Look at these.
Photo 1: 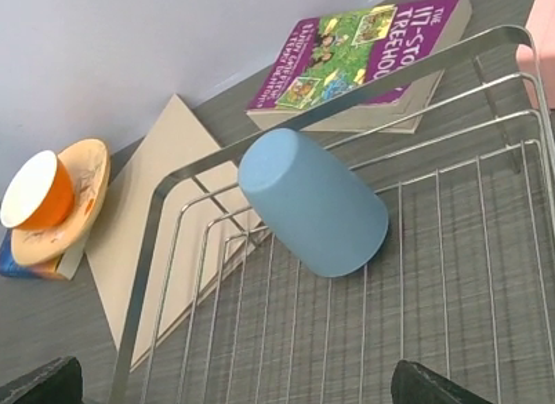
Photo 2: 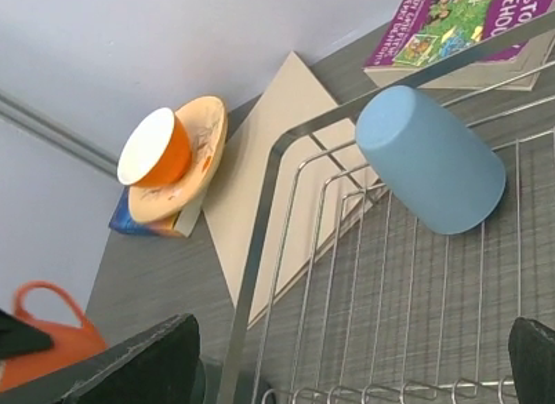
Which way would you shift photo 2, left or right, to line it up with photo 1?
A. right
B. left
B
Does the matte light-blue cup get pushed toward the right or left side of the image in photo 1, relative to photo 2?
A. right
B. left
B
